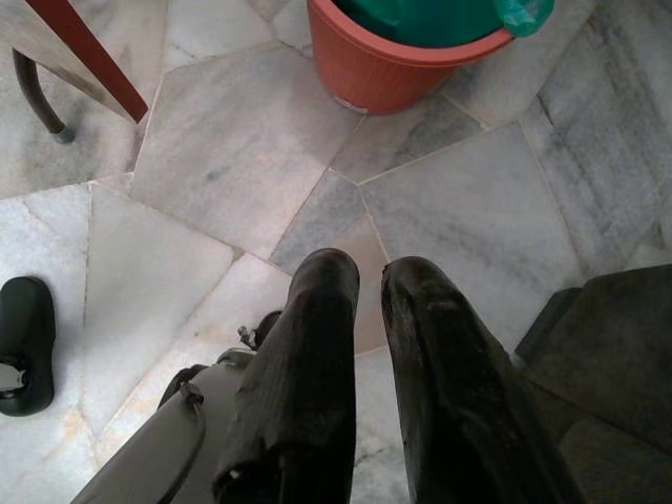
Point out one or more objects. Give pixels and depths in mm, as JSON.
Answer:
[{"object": "stone floor", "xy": [210, 156], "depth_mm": 630}]

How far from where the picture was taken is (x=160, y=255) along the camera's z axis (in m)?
0.621

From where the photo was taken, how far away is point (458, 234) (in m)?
0.663

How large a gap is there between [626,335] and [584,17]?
0.532 m

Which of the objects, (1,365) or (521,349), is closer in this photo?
(1,365)

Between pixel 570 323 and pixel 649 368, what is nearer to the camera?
pixel 649 368

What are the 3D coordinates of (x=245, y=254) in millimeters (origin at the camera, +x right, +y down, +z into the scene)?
(-135, 8, 632)

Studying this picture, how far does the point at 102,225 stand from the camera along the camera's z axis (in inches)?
24.17

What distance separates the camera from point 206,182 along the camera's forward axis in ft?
2.062

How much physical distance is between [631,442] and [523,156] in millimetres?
446

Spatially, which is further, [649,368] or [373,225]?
[373,225]

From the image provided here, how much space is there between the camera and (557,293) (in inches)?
26.39

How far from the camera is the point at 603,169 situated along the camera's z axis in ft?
2.264

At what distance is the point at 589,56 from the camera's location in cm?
68.8

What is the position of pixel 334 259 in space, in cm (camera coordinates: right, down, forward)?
(0.0, 0.2, 9.7)

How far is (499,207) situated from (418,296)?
2.112 ft

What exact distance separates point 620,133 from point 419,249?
392 mm

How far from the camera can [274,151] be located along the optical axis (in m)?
0.639
